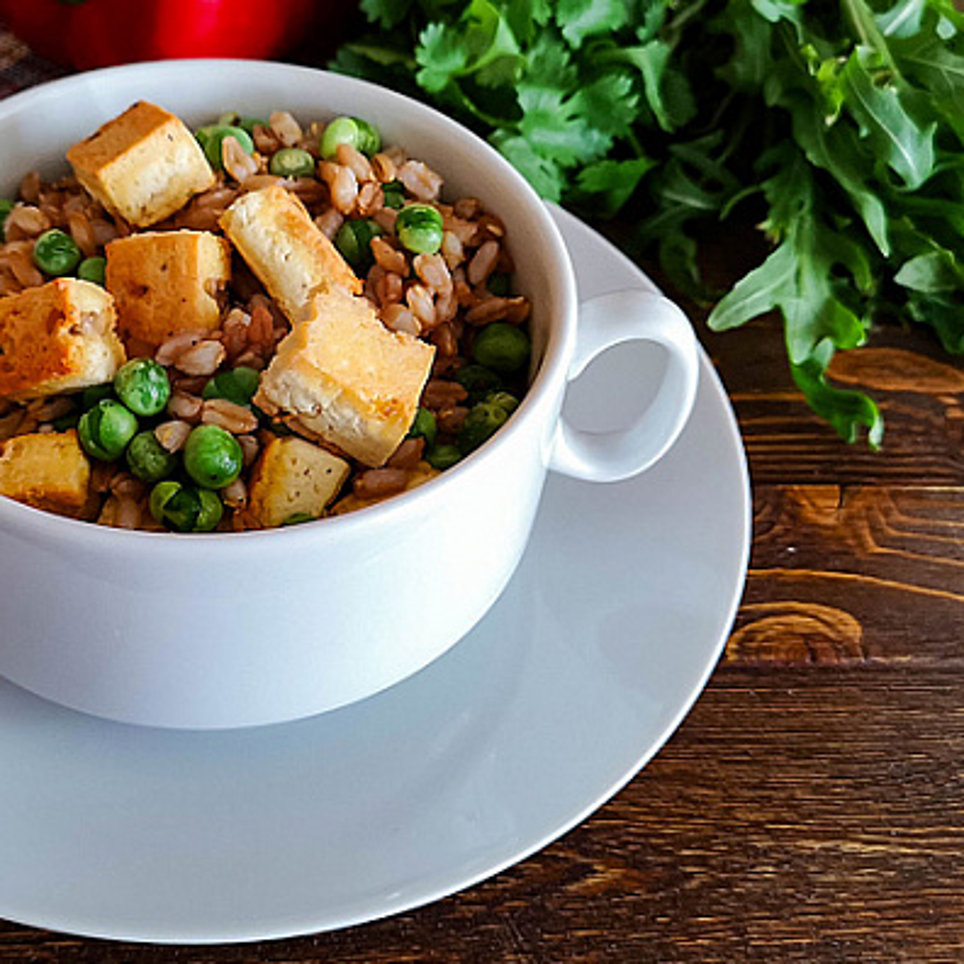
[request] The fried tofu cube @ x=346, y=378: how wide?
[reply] 2.4 cm.
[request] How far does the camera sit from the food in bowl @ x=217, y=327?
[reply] 35.3 cm.
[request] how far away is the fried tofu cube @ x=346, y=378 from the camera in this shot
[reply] 32.5 cm.
